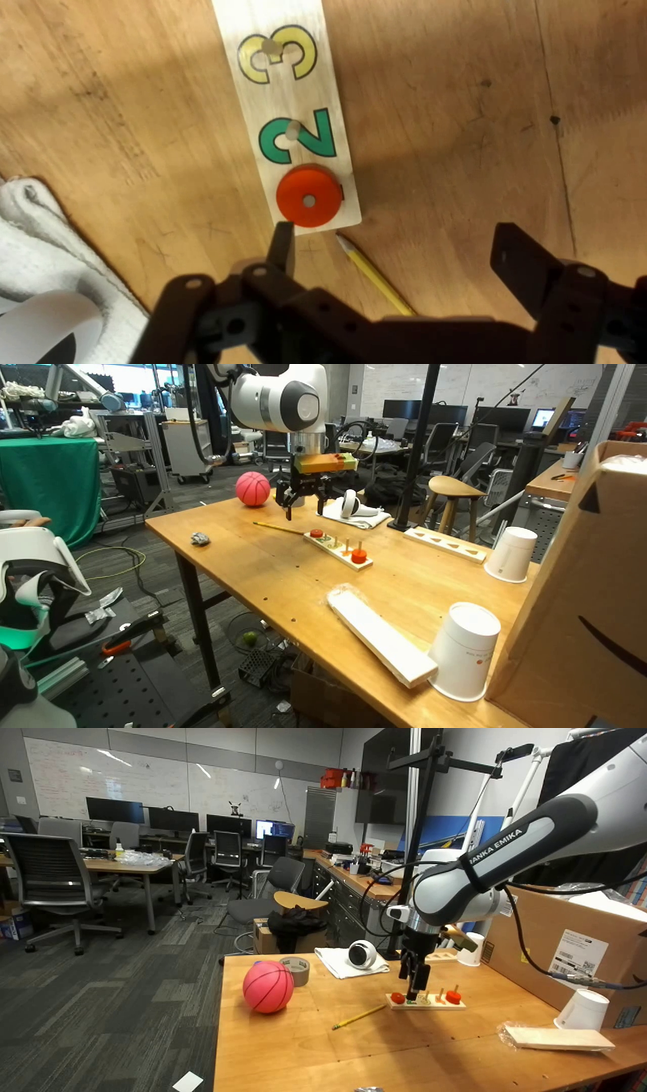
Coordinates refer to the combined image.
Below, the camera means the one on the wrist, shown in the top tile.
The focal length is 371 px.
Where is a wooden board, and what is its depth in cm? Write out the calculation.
Position in the image: (282, 96)
Edges: (244, 120), (339, 102)
Size in pixels = √((339 − 244)² + (120 − 102)²) = 97 px
Actual size ≈ 5.3 cm
Distance = focal length × actual size / size in pixels = 371 × 5.3 / 97 = 20.3 cm
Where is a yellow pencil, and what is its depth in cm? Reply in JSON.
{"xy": [376, 279], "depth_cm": 24.4}
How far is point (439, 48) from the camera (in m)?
0.201
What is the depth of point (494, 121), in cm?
21.5
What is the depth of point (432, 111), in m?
0.213
